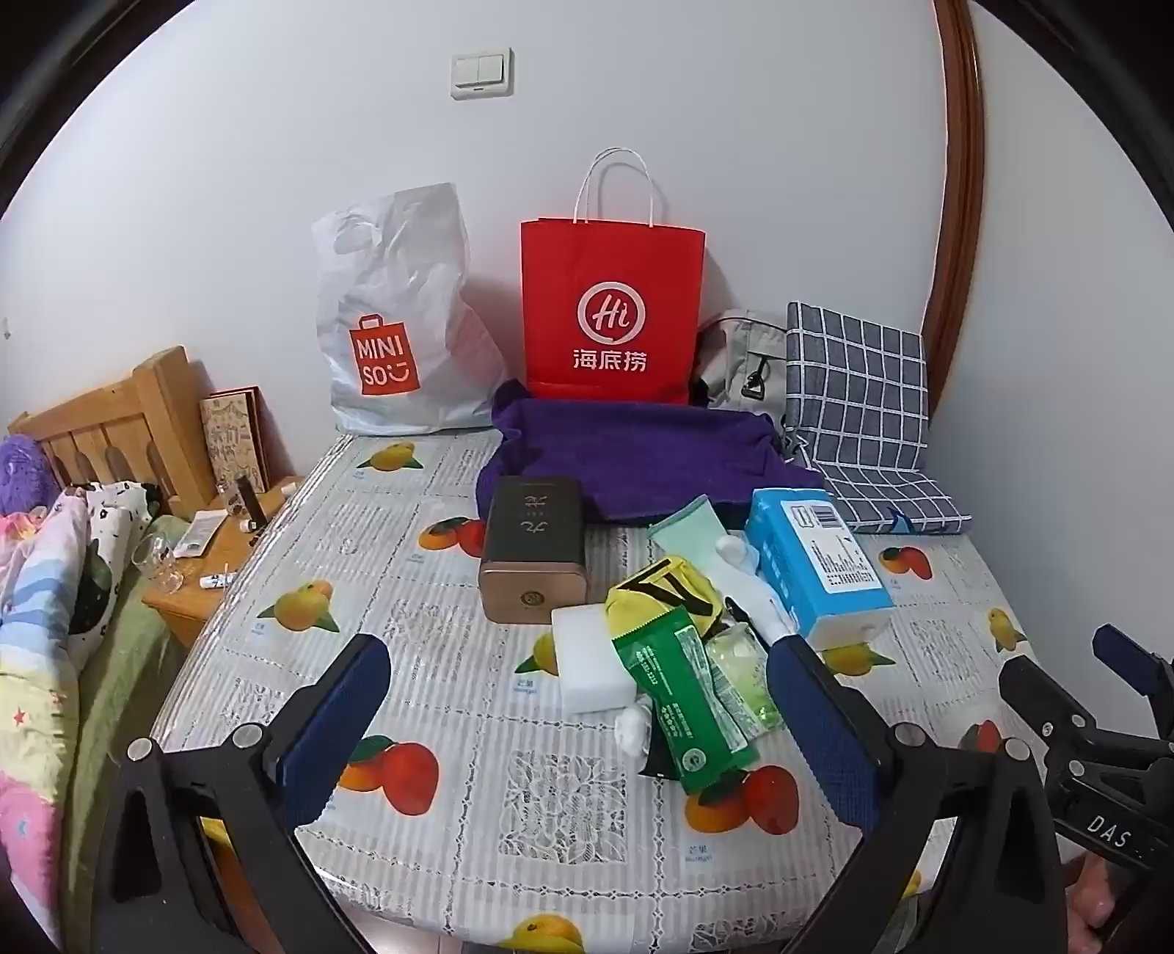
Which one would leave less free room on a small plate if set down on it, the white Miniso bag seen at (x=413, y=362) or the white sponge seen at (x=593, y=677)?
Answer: the white Miniso bag
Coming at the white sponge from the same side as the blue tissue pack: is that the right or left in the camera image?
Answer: right
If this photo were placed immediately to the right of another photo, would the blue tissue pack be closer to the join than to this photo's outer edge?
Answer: no
